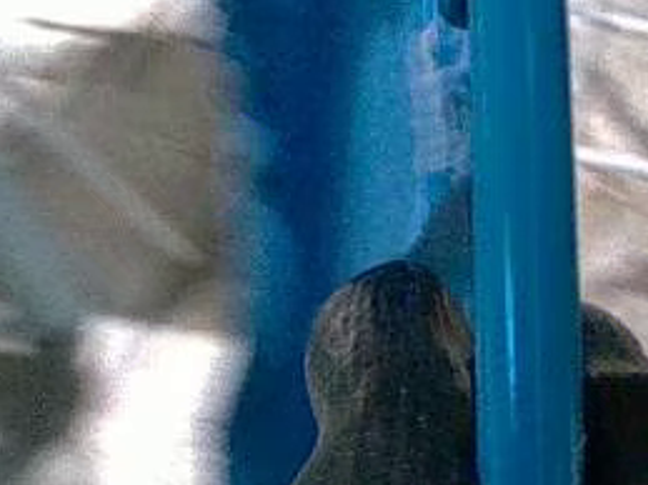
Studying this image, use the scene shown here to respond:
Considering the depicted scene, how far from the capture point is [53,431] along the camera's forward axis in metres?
1.003

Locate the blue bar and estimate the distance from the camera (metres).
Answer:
(519, 231), 0.064 metres

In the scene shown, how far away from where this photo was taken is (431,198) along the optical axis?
0.155 metres

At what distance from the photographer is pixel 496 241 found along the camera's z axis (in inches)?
2.56

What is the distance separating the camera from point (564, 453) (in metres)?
0.060

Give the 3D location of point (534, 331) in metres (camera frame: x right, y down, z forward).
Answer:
(0.013, 0.006, 0.062)

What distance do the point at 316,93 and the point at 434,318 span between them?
0.126m

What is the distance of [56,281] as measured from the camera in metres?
1.054

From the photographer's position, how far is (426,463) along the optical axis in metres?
0.061

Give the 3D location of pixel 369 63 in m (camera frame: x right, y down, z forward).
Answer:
(0.008, -0.031, 0.180)

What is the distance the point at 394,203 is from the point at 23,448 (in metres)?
0.903

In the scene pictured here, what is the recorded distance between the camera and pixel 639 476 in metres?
0.061

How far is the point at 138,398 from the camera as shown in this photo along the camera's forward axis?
1017mm
